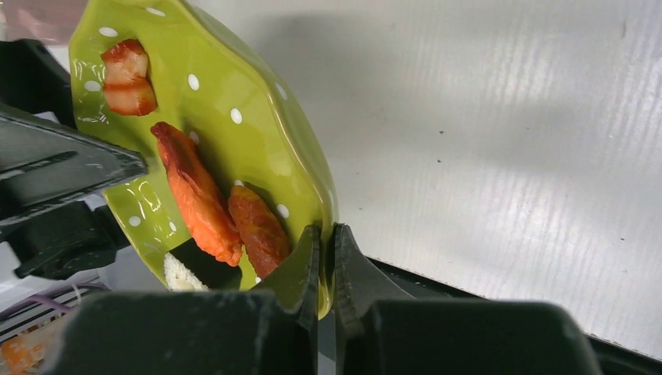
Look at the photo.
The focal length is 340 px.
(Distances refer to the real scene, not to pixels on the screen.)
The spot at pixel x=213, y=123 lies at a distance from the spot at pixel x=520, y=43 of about 16.6 centimeters.
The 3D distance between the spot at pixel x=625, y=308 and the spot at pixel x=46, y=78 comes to 40.7 centimeters.
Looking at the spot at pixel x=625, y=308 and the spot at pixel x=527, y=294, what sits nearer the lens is the spot at pixel x=625, y=308.
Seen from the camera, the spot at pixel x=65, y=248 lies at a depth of 39.6 centimeters.
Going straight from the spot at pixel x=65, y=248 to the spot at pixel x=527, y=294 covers 47.8 centimeters.
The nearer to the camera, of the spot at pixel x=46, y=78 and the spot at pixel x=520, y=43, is the spot at pixel x=520, y=43.
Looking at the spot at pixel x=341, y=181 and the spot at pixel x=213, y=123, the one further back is the spot at pixel x=341, y=181.
